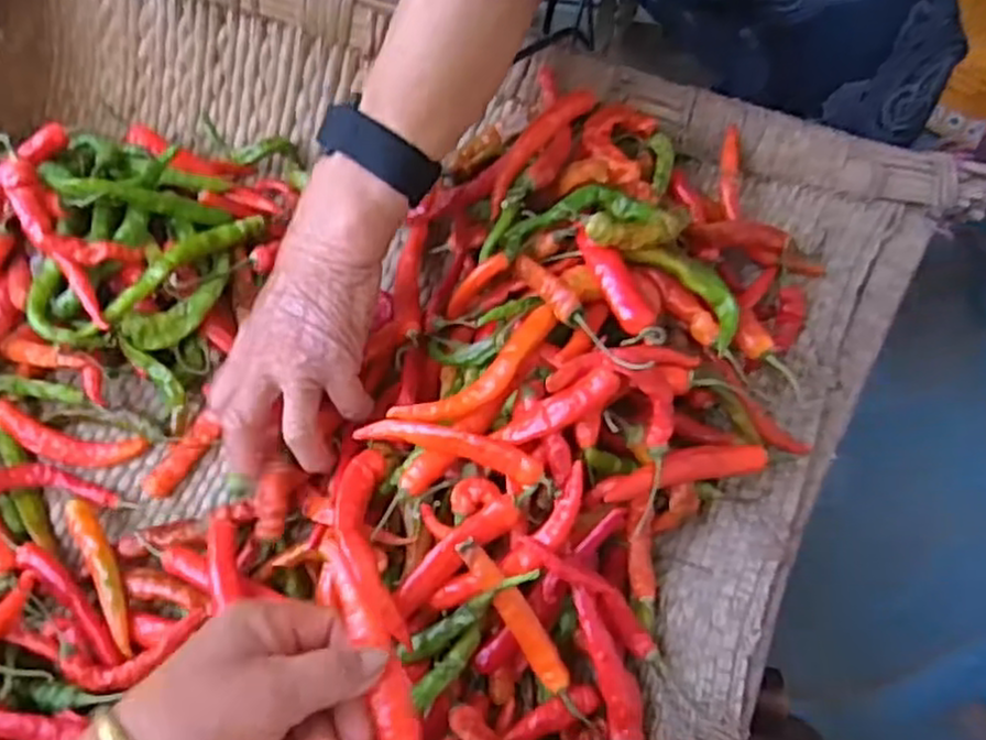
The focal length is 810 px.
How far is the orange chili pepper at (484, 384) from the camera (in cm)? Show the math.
Edge pixels: (390, 419), (549, 306)
Real span ≈ 10.2 cm
Span in the image = sqrt((549 - 390)^2 + (419 - 306)^2) = 195 px
Depth = focal length * real span / span in the image = 810 * 10.2 / 195 = 42.4 cm
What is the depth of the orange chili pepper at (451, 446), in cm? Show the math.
Edge pixels: (365, 425), (543, 473)
Real span ≈ 9.5 cm
Span in the image = sqrt((543 - 365)^2 + (473 - 425)^2) = 184 px
Depth = focal length * real span / span in the image = 810 * 9.5 / 184 = 41.8 cm
